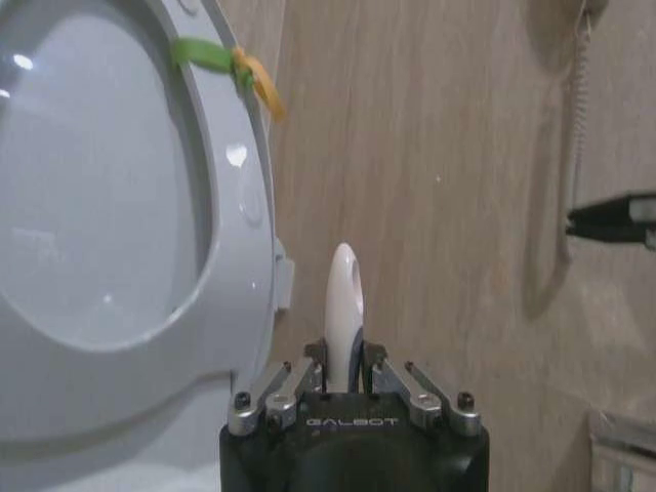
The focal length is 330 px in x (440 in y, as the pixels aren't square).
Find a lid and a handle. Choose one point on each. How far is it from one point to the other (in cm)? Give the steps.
Lid: pixel (242, 173), depth ≈ 42.5 cm
Handle: pixel (341, 299), depth ≈ 19.9 cm
Offset across the image ≈ 15.3 cm
Depth offset = 42.5 - 19.9 = 22.6 cm
Total distance = √(offset across the image² + depth offset²) = √(15.3² + 22.6²) = 27.3 cm
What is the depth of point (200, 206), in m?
0.404
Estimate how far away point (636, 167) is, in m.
0.459
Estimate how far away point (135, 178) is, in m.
0.380
